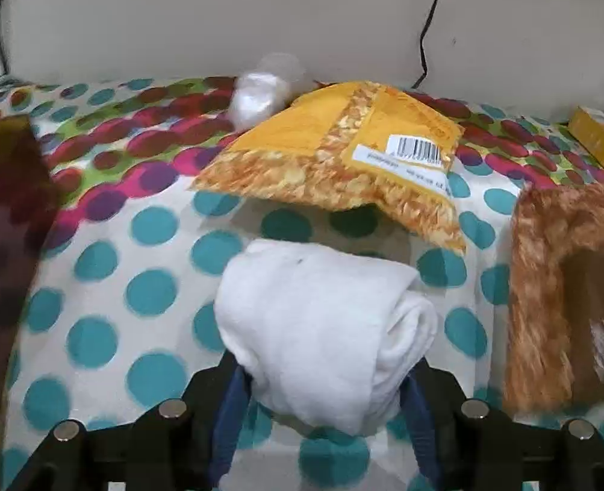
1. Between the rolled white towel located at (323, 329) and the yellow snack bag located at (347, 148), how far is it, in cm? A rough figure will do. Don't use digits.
nine centimetres
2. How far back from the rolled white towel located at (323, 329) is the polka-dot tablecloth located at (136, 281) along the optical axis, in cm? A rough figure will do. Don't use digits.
six centimetres
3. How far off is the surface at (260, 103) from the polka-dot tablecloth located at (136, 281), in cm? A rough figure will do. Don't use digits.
thirteen centimetres
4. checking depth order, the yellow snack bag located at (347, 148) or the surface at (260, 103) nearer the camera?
the yellow snack bag located at (347, 148)
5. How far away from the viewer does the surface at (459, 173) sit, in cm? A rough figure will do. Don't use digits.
twenty-one centimetres
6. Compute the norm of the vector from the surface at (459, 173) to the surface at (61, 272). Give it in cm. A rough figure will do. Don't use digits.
twenty-three centimetres
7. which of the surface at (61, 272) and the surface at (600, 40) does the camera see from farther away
the surface at (600, 40)
